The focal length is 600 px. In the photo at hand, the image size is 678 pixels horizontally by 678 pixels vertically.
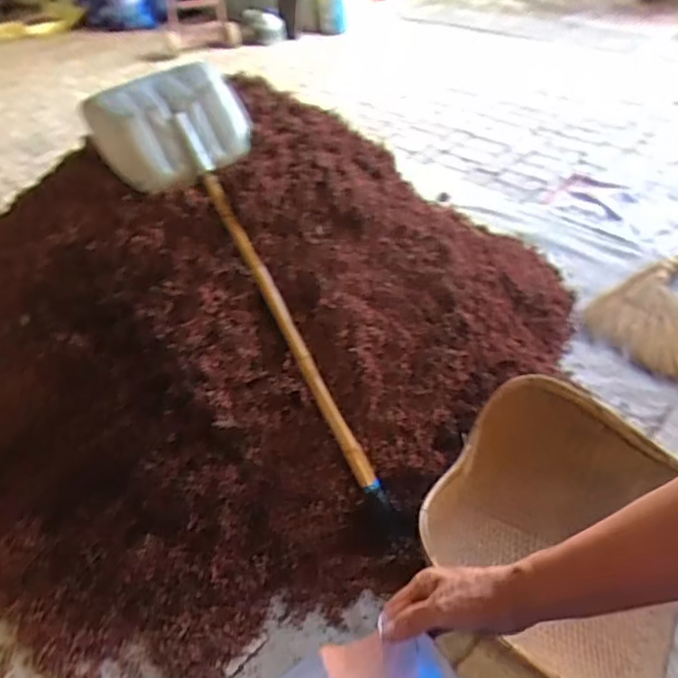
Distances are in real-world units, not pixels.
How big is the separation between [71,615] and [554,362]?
1.392m

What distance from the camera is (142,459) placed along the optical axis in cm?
132.7

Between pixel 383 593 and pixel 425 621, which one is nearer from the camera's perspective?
pixel 425 621

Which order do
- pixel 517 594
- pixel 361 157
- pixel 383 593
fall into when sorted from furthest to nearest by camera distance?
pixel 361 157, pixel 383 593, pixel 517 594

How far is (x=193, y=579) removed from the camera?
1312 millimetres

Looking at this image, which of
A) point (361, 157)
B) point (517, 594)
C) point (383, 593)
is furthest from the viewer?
point (361, 157)

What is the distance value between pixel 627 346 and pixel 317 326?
98.2cm

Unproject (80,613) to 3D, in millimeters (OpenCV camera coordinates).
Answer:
(-556, 591, 1282)

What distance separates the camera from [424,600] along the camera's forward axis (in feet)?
1.633

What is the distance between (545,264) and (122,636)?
164.1 centimetres

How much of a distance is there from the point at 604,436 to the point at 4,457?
143.1cm

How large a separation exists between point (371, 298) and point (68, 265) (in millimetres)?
699

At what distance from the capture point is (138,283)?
1357 mm

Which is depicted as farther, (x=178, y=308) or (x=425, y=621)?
(x=178, y=308)

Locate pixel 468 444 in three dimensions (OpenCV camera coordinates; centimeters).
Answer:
(30.4, 24.7, 140.0)

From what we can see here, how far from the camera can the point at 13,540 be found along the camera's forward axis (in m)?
1.388

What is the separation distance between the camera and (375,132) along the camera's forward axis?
2.664 m

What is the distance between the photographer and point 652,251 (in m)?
2.009

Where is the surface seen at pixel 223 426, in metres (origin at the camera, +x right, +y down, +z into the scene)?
(-0.258, 0.196, 1.325)

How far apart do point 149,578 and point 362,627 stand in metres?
0.475

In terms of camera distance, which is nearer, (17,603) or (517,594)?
(517,594)

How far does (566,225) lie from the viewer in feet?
7.235

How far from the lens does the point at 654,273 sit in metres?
1.938
